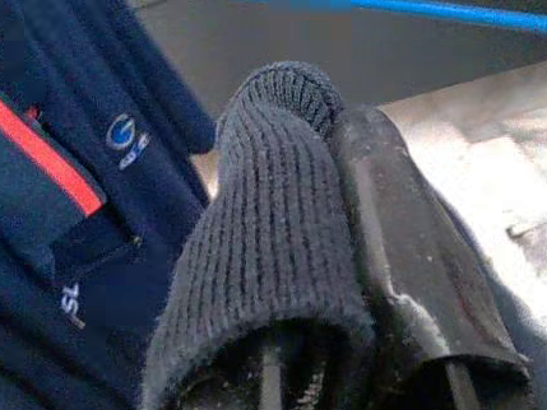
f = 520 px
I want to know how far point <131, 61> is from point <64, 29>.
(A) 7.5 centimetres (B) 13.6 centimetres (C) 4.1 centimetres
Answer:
(A) 7.5 centimetres
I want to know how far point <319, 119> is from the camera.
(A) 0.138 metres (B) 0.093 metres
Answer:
(B) 0.093 metres
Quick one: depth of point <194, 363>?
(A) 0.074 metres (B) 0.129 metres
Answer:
(A) 0.074 metres
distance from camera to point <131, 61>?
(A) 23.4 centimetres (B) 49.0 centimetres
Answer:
(B) 49.0 centimetres
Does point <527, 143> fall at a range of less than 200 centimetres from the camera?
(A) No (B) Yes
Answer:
(B) Yes
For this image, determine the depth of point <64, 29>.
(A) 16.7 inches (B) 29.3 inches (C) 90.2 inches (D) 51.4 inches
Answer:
(A) 16.7 inches
